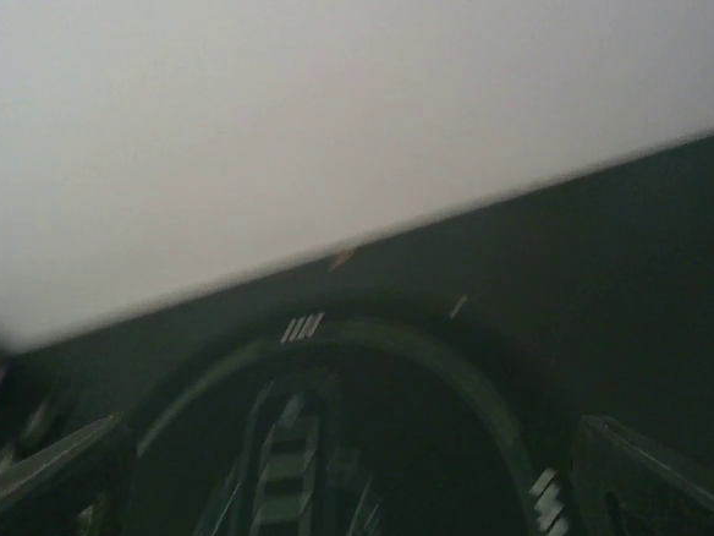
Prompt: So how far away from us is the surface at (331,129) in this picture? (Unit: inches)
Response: 19.2 inches

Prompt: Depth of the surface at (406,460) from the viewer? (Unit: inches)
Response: 14.6 inches

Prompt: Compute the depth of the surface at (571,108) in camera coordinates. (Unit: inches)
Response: 19.1 inches

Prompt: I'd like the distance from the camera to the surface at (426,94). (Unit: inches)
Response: 18.4 inches

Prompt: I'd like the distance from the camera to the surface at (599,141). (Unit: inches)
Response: 20.2 inches

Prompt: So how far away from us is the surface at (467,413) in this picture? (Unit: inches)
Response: 15.0 inches

